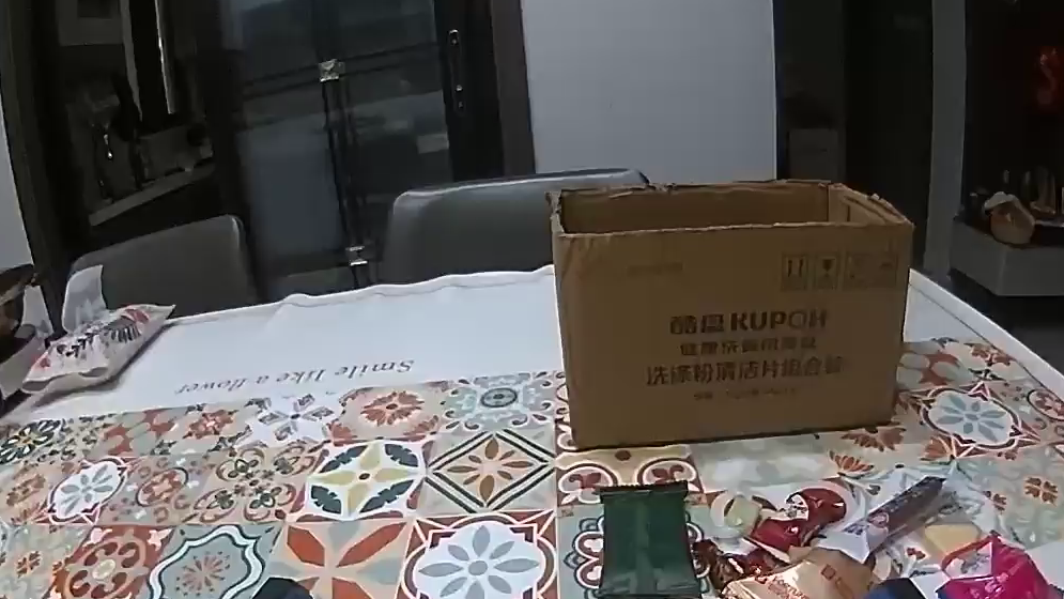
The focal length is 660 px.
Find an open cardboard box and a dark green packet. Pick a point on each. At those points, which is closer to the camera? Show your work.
Open cardboard box: pixel (728, 322), depth ≈ 40.0 cm
Dark green packet: pixel (647, 539), depth ≈ 35.1 cm
Compare the depths: 35.1 < 40.0
Answer: dark green packet
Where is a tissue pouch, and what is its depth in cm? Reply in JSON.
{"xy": [97, 337], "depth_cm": 61.8}
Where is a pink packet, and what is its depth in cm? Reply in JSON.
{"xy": [995, 595], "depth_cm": 25.7}
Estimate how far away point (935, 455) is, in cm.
40.9
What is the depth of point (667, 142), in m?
1.469
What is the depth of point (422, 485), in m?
0.426
